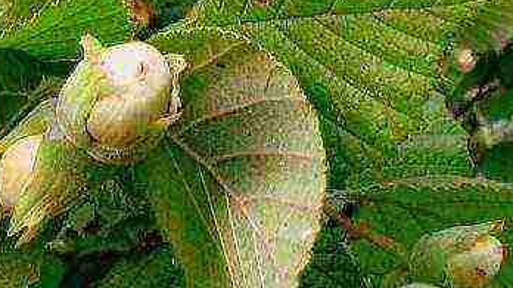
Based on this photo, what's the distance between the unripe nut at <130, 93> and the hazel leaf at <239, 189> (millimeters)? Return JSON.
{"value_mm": 40}
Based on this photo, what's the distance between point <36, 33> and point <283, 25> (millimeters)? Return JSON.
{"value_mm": 50}
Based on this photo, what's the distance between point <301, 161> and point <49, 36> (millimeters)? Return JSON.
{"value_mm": 52}
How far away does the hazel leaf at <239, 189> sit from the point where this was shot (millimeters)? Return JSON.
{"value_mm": 328}
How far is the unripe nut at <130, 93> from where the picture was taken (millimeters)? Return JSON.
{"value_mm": 299}
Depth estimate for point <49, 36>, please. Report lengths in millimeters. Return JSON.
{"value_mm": 326}
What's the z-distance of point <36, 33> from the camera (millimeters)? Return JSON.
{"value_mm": 323}
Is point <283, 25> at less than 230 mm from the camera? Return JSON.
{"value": false}
